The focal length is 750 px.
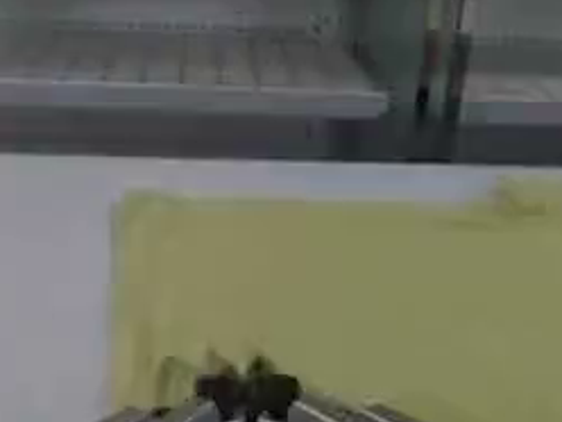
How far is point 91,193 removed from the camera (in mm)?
550

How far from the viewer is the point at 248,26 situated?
140.1 cm

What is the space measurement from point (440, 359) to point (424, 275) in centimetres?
8.7

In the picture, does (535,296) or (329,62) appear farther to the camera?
(329,62)

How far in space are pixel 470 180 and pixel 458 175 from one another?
1.2 cm

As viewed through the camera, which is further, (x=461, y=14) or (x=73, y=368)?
(x=461, y=14)

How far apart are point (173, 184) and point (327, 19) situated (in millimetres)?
914

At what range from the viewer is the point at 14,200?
527 millimetres

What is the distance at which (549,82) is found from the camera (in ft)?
4.032

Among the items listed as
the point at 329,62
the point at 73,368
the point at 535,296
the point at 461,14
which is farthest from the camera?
the point at 329,62

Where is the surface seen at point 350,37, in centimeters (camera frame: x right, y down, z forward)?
(11.9, -31.0, 135.6)

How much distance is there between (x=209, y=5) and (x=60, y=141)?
1.268 ft

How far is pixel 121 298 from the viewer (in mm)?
417

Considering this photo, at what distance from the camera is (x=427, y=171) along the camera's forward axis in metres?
0.644

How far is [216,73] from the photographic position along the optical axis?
114.9 cm

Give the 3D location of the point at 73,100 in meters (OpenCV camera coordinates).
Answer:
(-0.302, -0.159, 1.057)

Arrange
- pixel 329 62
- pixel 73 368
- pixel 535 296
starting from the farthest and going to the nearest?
1. pixel 329 62
2. pixel 535 296
3. pixel 73 368

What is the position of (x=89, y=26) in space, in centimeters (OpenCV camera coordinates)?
(-35.6, -34.2, 134.9)

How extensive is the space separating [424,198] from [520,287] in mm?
135

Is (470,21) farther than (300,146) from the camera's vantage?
No

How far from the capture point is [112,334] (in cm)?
38.8

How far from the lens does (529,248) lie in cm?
52.3

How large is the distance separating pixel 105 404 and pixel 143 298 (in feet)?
0.293
